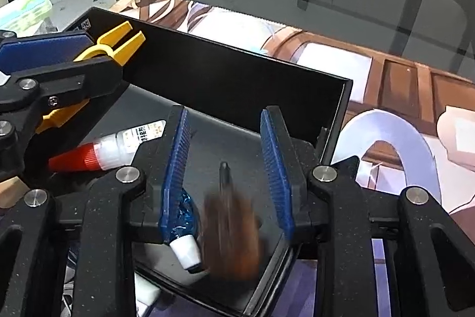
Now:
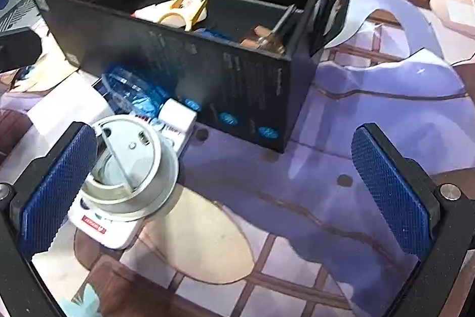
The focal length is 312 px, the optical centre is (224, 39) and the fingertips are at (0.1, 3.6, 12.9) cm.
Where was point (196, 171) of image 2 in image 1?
out of view
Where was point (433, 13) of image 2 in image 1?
[439, 141]
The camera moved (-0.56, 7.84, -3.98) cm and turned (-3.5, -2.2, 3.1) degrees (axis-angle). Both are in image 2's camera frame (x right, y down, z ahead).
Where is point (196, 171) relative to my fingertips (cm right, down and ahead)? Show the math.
Same point in image 1: out of view, so can't triangulate
Depth: about 15.5 cm
Right of the camera: about -1.5 cm
Down from the camera: about 7.0 cm
Offset = (right, down, depth) - fingertips = (-1.5, 7.0, 15.5) - (0.1, 3.6, 12.9) = (-1.6, 3.4, 2.6) cm
Would the fingertips close on that exact spot? no
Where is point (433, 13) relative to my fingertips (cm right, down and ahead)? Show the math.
Same point in image 1: (439, 141)
Lens distortion: too large to triangulate
Depth: about 22.1 cm
Right of the camera: about 17.7 cm
Down from the camera: about -2.3 cm
Offset = (right, down, depth) - fingertips = (17.7, -2.3, 22.1) - (0.1, 3.6, 12.9) = (17.6, -5.9, 9.2) cm
Would the fingertips close on that exact spot? no
